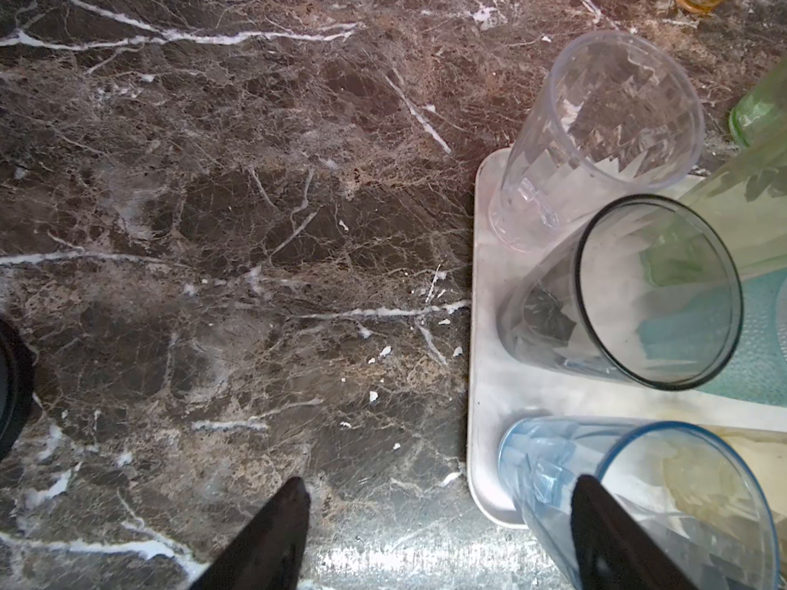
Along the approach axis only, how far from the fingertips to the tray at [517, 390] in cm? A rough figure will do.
Something like 16 centimeters.

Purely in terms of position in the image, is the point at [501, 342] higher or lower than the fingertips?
In the image, the point at [501, 342] appears higher than the fingertips.

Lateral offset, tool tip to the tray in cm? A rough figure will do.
Something like 6 centimeters to the right.

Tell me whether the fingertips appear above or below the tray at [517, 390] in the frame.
The fingertips appear below the tray at [517, 390] in the frame.

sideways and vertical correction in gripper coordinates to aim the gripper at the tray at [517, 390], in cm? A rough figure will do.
It's 6 centimeters to the right and 11 centimeters down.

